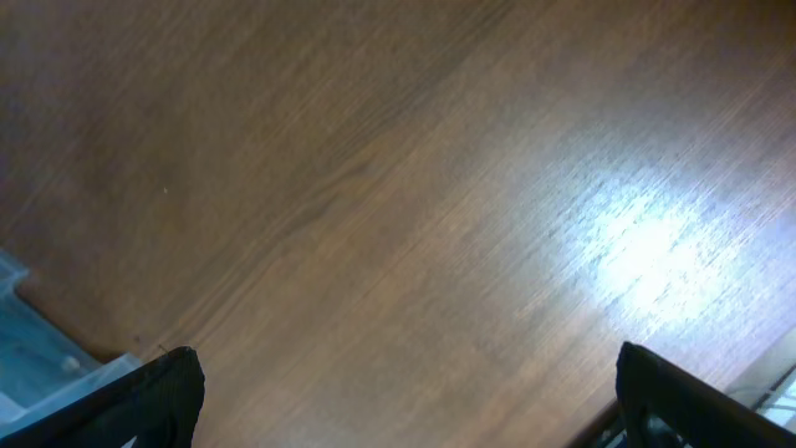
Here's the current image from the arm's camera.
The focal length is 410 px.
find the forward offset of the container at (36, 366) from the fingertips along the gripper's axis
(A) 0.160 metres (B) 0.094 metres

A

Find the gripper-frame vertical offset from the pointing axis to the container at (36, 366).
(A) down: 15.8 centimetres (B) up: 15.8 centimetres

A

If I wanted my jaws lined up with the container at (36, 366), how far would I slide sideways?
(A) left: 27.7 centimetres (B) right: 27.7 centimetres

A

